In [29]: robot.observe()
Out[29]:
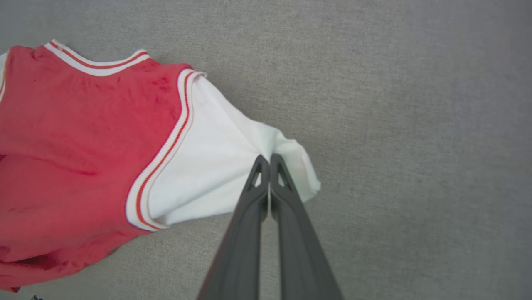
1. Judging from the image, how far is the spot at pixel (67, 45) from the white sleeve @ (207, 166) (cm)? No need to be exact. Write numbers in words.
Twenty-six centimetres.
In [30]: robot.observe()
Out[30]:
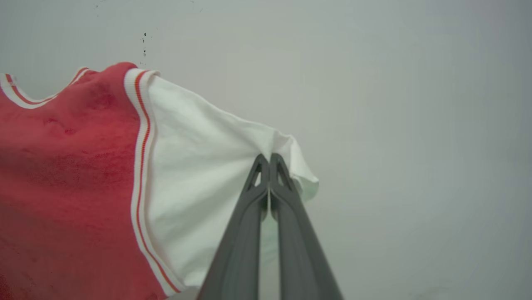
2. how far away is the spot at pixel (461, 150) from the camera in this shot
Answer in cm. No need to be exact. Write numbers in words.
Thirty centimetres.
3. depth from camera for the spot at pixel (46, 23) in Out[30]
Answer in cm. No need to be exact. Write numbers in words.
Thirty-two centimetres.
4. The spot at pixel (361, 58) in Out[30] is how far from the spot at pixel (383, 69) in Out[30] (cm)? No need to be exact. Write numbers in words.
Three centimetres.
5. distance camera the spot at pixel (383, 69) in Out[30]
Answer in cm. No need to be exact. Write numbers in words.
Twenty-seven centimetres.
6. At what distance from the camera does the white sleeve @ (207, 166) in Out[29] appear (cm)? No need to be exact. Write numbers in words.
Fifteen centimetres.
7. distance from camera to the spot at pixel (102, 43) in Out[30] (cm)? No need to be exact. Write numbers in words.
Thirty-three centimetres.
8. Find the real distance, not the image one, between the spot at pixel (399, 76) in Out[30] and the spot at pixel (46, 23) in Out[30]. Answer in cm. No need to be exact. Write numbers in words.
Fifty-six centimetres.
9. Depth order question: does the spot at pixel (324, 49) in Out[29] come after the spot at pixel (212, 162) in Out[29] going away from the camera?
Yes.
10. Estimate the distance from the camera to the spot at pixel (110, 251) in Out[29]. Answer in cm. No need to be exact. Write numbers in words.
Nineteen centimetres.
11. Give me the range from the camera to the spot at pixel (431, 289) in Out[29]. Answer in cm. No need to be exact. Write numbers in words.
Fifteen centimetres.
